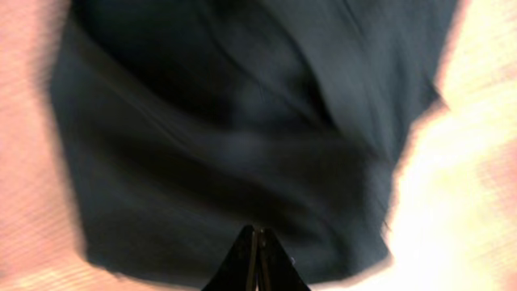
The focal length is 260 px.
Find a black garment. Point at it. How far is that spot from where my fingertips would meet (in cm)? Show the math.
Where the fingertips would meet: pixel (256, 239), depth ≈ 9.5 cm
Black garment: pixel (237, 104), depth ≈ 18.5 cm
Ahead = object depth - fingertip depth = 18.5 - 9.5 = 9.0 cm
Right of the fingertips ≈ -1.4 cm
Down from the fingertips ≈ -6.3 cm
Straight-line distance = √(ahead² + right² + down²) = √(9.0² + (-1.4)² + (-6.3)²) = 11.1 cm
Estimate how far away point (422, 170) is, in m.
0.233
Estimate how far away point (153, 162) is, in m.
0.194
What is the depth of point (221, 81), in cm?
17.7
